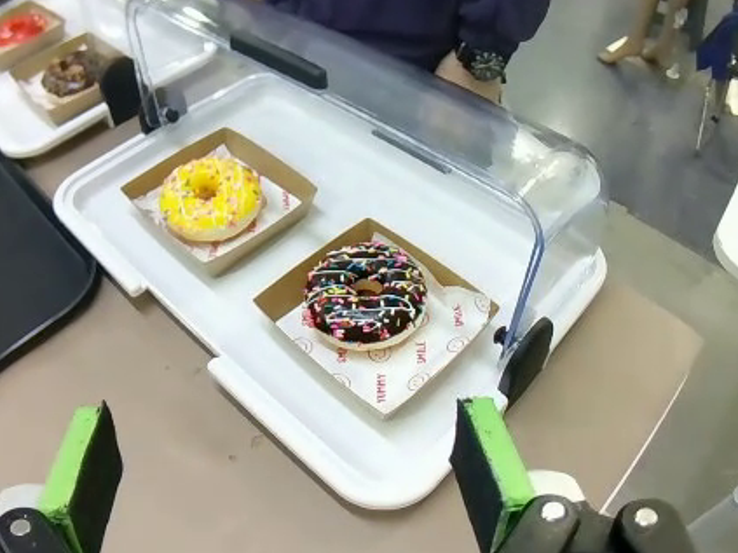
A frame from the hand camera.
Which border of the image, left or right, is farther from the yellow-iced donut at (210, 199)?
right
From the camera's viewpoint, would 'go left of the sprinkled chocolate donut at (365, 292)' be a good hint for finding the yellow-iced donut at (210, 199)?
yes
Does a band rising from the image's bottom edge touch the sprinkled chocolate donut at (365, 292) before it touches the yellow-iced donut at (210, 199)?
yes
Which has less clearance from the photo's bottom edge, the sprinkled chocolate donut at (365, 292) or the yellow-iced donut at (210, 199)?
the sprinkled chocolate donut
